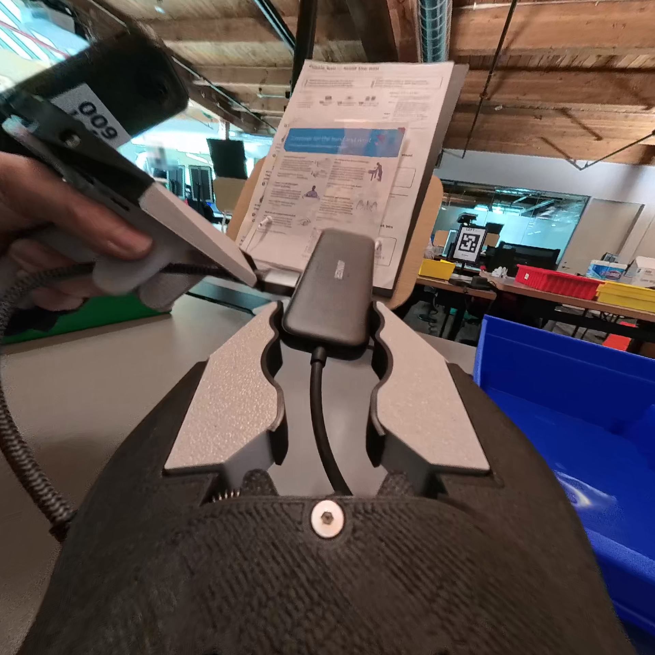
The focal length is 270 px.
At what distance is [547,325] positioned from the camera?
334.2 cm

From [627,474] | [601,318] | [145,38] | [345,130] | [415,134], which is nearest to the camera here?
[145,38]

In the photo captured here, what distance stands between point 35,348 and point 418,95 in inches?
26.12

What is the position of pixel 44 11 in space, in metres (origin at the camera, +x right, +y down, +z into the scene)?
(-3.388, -3.779, 3.286)

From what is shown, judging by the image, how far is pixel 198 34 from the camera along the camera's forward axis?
4.187 m

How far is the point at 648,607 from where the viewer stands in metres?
0.139

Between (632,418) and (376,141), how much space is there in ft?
1.720

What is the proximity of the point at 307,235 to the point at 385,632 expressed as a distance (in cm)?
45.4

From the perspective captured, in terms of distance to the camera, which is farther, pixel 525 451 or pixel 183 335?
pixel 183 335

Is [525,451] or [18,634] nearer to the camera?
[525,451]

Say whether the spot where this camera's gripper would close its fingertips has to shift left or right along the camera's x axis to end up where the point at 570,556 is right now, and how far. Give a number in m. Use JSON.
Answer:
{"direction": "right", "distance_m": 0.043}

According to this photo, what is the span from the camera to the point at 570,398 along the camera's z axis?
14.41 inches

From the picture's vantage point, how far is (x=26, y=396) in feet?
0.797

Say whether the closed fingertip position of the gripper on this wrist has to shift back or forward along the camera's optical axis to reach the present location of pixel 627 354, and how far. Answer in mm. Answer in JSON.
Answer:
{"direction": "forward", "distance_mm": 180}

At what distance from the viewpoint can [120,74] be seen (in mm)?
165

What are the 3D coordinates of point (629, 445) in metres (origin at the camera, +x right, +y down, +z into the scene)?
(0.358, 0.140, 0.326)

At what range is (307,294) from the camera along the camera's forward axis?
13.3 centimetres

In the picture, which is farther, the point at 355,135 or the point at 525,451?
the point at 355,135

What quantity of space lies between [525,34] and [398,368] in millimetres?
4875

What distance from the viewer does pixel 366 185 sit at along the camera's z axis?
1.449 feet

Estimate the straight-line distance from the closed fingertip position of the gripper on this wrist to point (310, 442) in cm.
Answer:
15.5

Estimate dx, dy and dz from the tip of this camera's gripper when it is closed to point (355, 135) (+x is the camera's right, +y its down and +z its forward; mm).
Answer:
(47, -312, 314)

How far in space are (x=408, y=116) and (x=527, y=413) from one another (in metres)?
0.492

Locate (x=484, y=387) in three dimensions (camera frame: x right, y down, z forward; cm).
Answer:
(23.3, 8.9, 40.9)

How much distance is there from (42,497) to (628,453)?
50.0 centimetres

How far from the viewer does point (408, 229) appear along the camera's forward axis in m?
0.412

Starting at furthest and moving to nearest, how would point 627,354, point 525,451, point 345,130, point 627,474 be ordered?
point 345,130, point 627,354, point 627,474, point 525,451
